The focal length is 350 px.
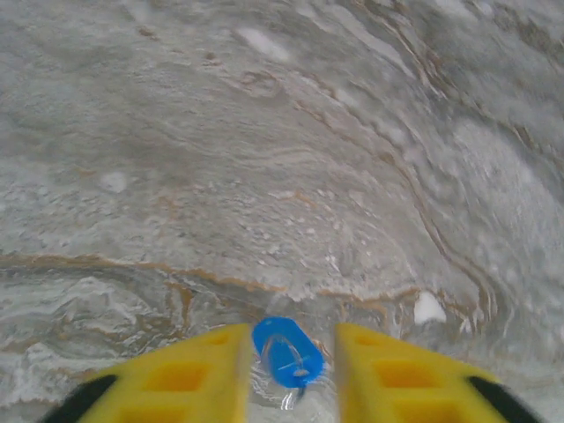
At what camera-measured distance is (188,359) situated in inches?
2.75

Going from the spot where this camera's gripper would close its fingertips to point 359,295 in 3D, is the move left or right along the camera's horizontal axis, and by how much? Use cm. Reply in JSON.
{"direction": "right", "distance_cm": 3.8}

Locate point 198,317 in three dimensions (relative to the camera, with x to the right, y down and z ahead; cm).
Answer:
(-4.1, 4.9, 16.1)

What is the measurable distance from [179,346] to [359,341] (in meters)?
0.040

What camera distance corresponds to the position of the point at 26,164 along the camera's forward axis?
0.500 ft

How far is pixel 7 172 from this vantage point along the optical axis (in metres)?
0.150

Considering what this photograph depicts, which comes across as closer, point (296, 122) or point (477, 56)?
point (296, 122)

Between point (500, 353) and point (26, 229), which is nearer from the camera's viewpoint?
point (26, 229)

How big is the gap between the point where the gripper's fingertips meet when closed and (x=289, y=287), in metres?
0.083

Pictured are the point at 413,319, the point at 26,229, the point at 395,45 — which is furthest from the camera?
the point at 395,45

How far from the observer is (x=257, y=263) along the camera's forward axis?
0.174 m

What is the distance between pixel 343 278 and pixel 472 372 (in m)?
0.122

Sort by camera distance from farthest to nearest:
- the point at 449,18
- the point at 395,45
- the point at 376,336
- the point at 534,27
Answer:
the point at 534,27 > the point at 449,18 > the point at 395,45 > the point at 376,336

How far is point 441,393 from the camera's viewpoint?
58 millimetres

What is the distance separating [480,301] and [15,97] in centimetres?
27.0

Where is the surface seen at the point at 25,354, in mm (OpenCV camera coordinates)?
(-106, 58, 139)

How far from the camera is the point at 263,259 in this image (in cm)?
17.5

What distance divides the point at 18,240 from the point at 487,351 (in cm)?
25.1

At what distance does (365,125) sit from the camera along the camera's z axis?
21.0cm

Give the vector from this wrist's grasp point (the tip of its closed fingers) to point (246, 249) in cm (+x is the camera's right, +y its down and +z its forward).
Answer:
(-2.1, -1.6, 8.0)

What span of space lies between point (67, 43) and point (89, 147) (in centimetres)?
5.5

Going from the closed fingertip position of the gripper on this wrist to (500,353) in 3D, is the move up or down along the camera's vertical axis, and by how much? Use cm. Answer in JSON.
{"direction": "down", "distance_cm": 5.0}

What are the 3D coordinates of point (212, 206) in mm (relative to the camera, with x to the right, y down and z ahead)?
(-37, -3, 173)

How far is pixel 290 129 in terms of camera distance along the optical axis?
194mm

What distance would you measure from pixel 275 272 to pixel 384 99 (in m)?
0.130

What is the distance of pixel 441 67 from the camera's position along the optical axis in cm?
23.9
